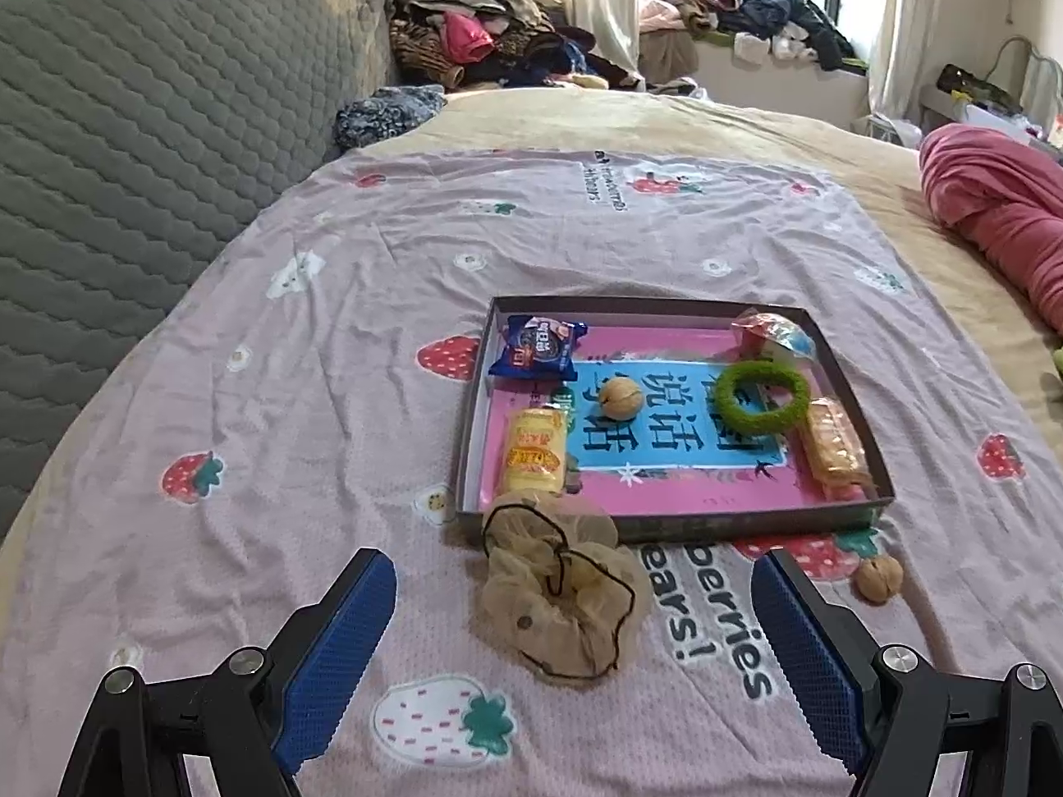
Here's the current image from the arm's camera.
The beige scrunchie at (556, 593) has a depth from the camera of 271 mm.
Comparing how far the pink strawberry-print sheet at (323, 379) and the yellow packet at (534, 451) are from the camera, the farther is the pink strawberry-print sheet.
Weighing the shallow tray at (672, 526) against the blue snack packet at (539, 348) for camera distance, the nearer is the shallow tray.
